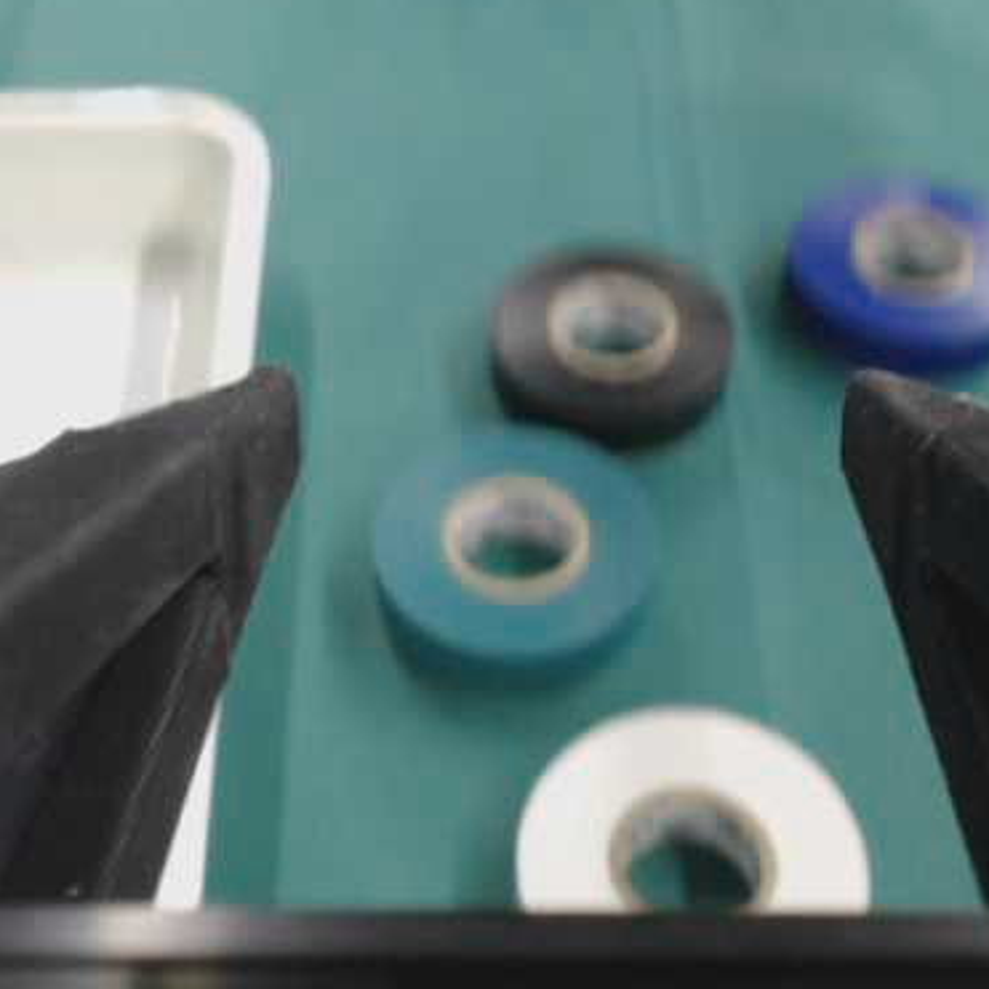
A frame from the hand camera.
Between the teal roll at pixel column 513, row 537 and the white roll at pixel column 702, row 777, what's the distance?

They're about 9.4 cm apart.

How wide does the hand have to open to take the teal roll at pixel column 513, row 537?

That'd be about 7.2 cm.

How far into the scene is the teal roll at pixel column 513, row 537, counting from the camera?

About 45.1 cm from the camera.

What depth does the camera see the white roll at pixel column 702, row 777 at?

38.0 cm, roughly.

